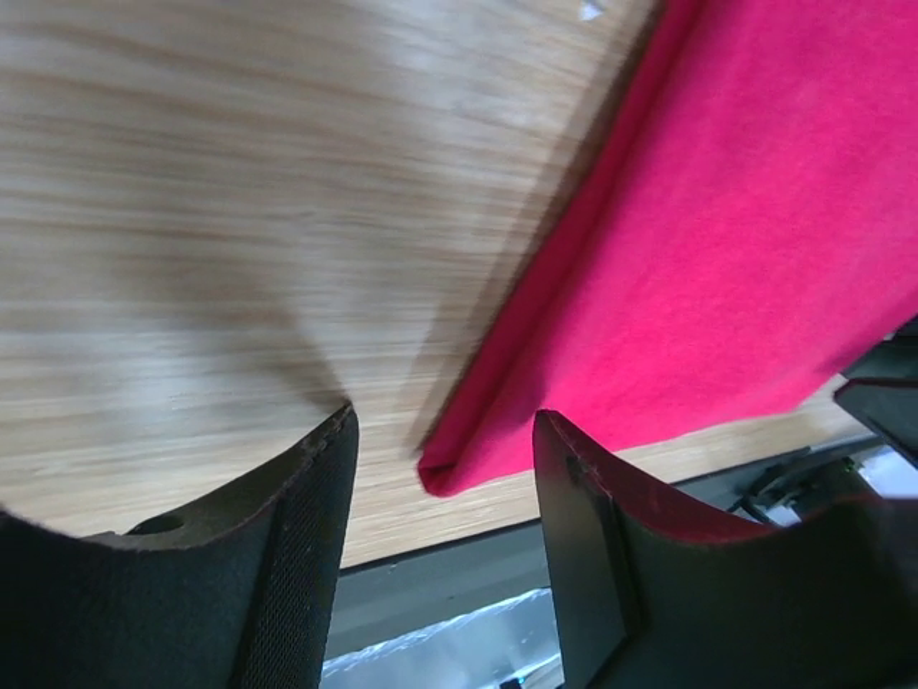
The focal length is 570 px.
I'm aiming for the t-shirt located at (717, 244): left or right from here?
right
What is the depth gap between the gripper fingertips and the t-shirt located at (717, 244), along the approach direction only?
roughly 28 millimetres
